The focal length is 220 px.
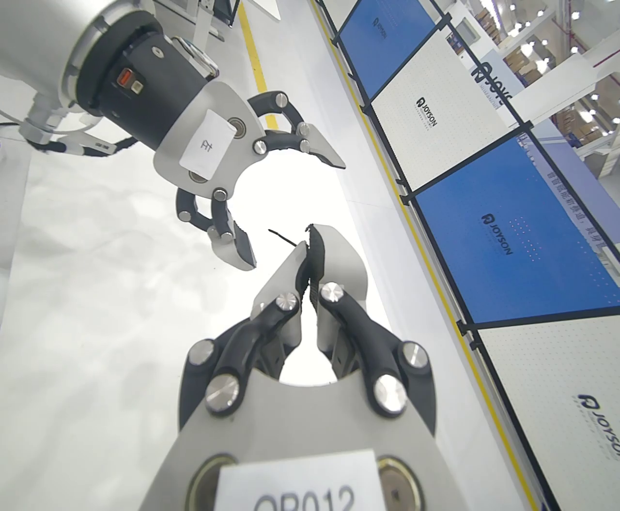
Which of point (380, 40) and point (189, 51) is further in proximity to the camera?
point (380, 40)

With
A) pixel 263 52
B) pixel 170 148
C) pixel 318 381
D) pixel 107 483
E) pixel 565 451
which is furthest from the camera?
pixel 263 52

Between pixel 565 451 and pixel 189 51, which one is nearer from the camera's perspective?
pixel 189 51

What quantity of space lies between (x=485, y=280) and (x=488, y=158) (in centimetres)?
92.2

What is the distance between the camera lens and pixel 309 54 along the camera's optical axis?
6.977ft

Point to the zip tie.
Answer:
(283,238)

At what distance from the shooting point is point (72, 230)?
0.258 meters

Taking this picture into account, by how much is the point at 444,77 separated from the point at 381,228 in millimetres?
1443

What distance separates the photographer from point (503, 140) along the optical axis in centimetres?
155.4

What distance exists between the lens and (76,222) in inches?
10.36

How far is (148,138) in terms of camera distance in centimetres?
12.9

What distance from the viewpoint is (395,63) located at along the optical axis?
218.1cm

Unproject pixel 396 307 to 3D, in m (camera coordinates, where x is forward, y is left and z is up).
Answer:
(1.474, -0.487, -0.466)

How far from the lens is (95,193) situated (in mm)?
284

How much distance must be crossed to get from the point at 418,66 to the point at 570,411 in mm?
2786

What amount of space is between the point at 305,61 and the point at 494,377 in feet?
9.945

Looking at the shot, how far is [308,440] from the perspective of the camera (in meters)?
0.049

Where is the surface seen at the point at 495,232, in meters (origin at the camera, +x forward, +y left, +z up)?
(1.564, -1.233, 0.048)
